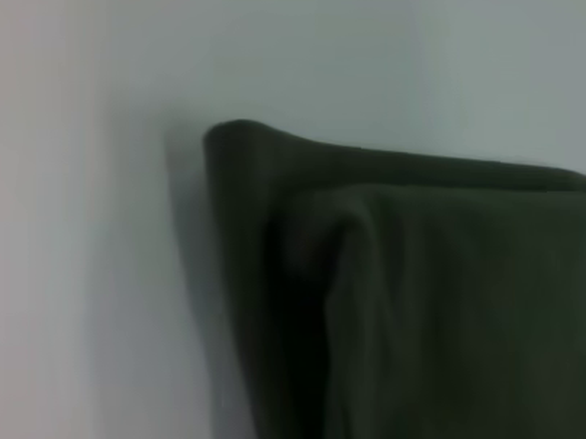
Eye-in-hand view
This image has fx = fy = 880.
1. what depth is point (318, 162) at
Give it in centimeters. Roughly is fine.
about 23 cm
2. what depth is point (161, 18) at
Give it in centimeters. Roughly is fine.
about 22 cm
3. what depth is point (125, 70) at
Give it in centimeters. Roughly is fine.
about 21 cm
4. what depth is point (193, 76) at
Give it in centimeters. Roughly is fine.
about 22 cm
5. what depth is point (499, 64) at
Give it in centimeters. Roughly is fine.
about 30 cm
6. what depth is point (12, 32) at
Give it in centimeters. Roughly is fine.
about 20 cm
